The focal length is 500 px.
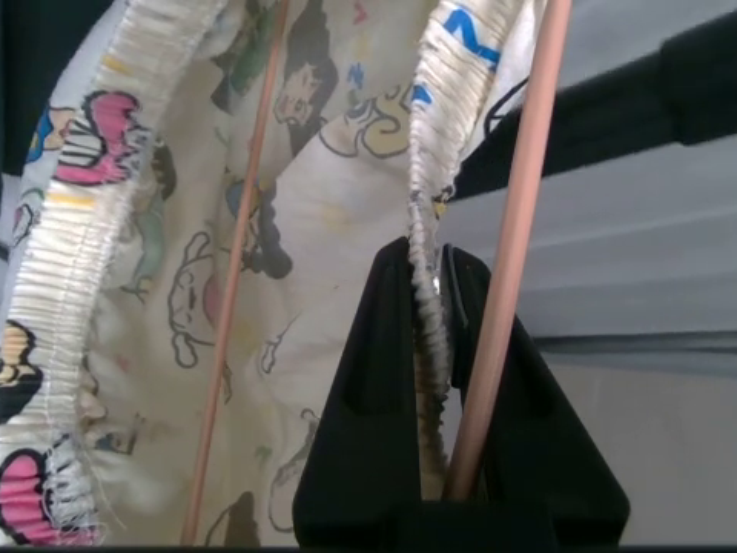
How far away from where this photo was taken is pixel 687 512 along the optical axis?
0.863 meters

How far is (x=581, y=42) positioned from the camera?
0.715 meters

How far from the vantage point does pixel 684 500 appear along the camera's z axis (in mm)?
875

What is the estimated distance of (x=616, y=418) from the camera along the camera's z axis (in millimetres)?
1020

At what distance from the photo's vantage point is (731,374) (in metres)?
0.930

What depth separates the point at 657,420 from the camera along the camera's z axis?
97.0 cm

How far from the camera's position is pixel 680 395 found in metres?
0.966
